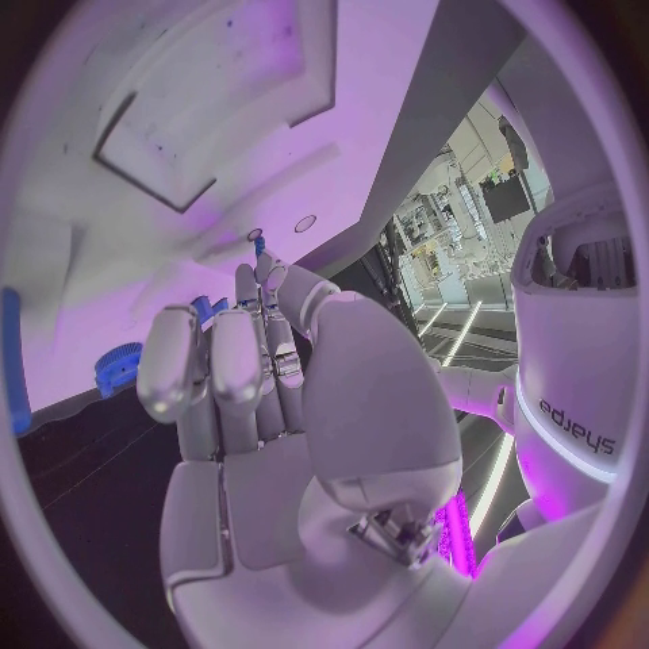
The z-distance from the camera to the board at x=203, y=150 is 4.0 cm.
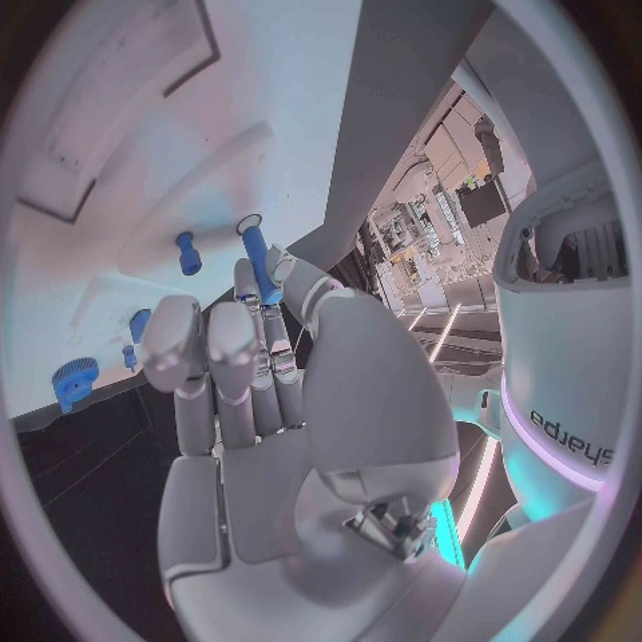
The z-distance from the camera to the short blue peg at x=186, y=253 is 9.0 cm.
